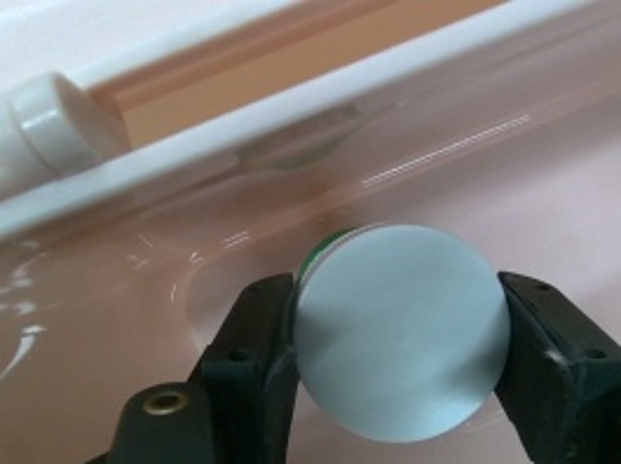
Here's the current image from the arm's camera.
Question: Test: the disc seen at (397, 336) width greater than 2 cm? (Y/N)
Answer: Y

